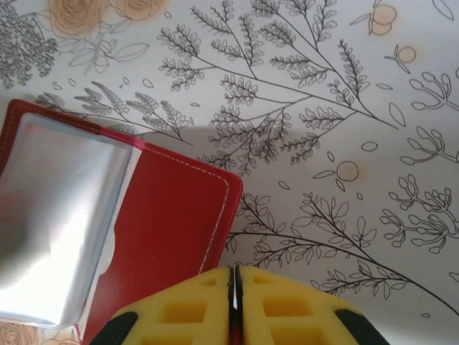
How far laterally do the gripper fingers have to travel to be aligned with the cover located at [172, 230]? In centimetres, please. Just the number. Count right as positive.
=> -2.8
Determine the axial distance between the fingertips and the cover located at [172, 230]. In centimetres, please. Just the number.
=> 3.7
